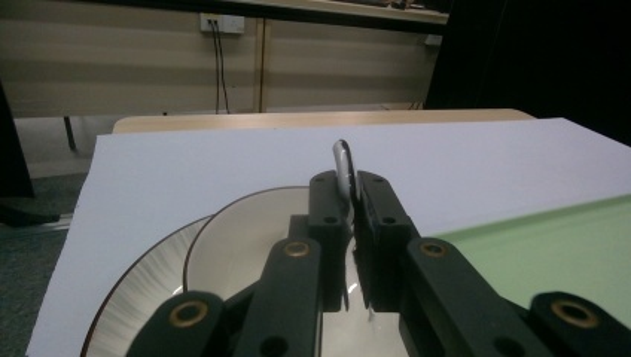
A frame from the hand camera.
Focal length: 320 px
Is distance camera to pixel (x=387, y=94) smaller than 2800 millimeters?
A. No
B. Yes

B. Yes

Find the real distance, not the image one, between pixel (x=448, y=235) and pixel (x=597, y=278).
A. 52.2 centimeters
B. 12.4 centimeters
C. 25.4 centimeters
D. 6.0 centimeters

B. 12.4 centimeters

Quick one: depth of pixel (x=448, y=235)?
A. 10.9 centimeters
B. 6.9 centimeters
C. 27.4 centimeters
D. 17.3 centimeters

C. 27.4 centimeters

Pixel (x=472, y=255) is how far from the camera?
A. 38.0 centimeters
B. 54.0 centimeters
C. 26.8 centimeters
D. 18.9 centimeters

C. 26.8 centimeters

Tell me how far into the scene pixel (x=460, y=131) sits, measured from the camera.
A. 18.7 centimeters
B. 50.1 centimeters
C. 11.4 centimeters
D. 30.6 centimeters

B. 50.1 centimeters

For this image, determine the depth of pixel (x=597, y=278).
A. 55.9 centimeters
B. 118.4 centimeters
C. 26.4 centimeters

C. 26.4 centimeters

